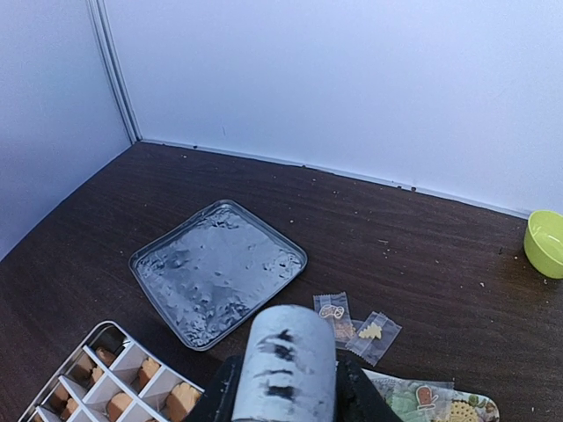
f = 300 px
[INFO] measured fingertip distance to the grey cylinder seen at (288, 377): 3.5 cm
